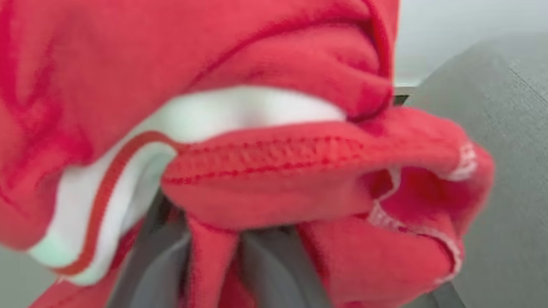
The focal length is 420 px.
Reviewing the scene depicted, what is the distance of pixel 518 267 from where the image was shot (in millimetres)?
475

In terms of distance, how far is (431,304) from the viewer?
0.66 metres

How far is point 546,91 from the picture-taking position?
48.2 cm

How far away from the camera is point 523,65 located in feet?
1.67

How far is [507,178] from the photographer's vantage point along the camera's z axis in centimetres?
48.2

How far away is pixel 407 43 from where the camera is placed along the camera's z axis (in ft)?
2.72

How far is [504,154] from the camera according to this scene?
0.49 metres
